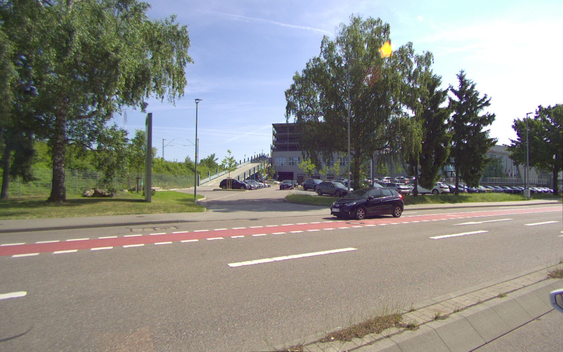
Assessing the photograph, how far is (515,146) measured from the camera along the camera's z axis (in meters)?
48.6

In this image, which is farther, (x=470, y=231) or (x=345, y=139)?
(x=345, y=139)

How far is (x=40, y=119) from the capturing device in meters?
15.8

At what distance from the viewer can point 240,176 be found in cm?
6074

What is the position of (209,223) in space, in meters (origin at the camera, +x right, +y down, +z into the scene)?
(-2.99, 1.75, 11.71)

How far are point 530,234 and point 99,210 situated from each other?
17.2 meters

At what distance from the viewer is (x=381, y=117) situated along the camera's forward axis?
21.4 metres

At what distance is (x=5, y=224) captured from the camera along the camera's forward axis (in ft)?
33.6

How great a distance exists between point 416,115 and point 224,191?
22.8 meters

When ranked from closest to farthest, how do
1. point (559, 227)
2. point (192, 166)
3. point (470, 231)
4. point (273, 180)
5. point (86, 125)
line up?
point (470, 231) → point (559, 227) → point (86, 125) → point (192, 166) → point (273, 180)

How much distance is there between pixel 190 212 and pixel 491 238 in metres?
12.3

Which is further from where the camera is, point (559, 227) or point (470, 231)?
point (559, 227)

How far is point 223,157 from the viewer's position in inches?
1672

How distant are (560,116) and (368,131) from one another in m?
40.2

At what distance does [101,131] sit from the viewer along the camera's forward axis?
1640 cm

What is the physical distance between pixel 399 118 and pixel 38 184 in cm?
3301

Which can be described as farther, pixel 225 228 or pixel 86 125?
pixel 86 125

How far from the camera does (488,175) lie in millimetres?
69358

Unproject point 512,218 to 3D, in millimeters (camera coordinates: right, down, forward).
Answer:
(10279, 1749, 12995)

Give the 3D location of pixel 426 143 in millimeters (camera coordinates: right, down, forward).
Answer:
(12838, -2952, 25882)

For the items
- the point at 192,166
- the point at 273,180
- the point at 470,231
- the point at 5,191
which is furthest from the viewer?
the point at 273,180

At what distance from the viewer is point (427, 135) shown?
86.7 feet

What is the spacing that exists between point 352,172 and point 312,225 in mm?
16199
